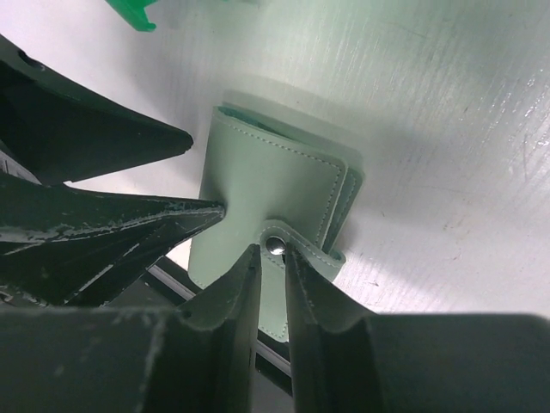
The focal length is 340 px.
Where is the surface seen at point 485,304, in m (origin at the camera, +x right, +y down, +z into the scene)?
(0.088, 0.040, 0.144)

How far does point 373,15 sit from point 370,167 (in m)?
0.06

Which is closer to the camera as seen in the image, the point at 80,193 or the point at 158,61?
the point at 80,193

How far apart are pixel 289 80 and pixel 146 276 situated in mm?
191

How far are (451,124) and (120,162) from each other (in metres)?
0.16

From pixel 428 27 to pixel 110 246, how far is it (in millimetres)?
146

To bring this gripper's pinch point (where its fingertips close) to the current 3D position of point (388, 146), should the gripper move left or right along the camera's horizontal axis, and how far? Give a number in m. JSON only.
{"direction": "right", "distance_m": 0.047}

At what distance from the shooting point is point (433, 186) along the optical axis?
5.42 inches

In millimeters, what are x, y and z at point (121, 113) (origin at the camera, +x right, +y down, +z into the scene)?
(-74, -45, 156)

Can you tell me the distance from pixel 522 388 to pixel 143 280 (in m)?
0.27

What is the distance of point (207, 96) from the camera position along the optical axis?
0.18m

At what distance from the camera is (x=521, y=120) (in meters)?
0.12

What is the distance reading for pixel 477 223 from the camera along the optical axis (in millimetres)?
134

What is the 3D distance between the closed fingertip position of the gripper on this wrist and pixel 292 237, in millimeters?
13

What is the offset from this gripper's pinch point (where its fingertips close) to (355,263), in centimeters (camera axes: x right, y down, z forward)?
(3.9, 0.9, 1.8)

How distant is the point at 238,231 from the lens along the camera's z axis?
17.7 centimetres

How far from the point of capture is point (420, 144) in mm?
135

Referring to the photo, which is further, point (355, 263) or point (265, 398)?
point (265, 398)

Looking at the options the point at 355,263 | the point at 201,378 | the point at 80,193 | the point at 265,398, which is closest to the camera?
the point at 201,378

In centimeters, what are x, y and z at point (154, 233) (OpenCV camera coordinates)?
(-5.6, 1.0, 14.9)

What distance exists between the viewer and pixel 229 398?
0.07 m

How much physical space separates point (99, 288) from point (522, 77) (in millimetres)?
180

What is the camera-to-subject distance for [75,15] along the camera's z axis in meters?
0.21

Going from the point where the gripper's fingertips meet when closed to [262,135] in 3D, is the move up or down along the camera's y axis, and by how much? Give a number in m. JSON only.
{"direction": "up", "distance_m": 0.051}

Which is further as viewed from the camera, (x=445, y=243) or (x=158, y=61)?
(x=158, y=61)

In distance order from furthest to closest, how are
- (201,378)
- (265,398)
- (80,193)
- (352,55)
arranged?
1. (265,398)
2. (352,55)
3. (80,193)
4. (201,378)

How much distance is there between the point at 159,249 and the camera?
6.28 inches
